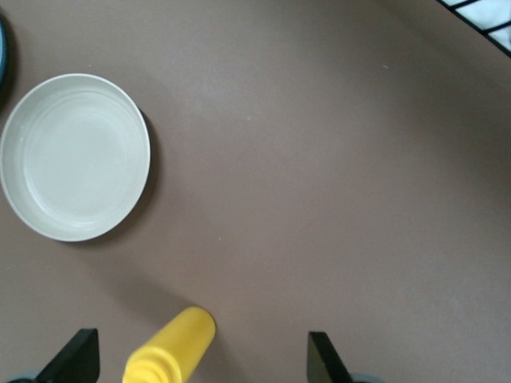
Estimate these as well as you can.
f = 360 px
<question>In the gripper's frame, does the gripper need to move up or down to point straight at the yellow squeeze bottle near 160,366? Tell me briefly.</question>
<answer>Move the gripper down.</answer>
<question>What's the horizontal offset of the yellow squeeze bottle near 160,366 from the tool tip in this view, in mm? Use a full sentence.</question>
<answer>I need to move sideways to line up with the yellow squeeze bottle near 160,366, and the move is 41 mm to the left.</answer>
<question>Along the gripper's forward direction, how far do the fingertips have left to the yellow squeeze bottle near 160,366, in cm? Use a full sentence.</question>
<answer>Depth-wise, along the approach, the yellow squeeze bottle near 160,366 lies in front of the fingers by 9.9 cm.</answer>
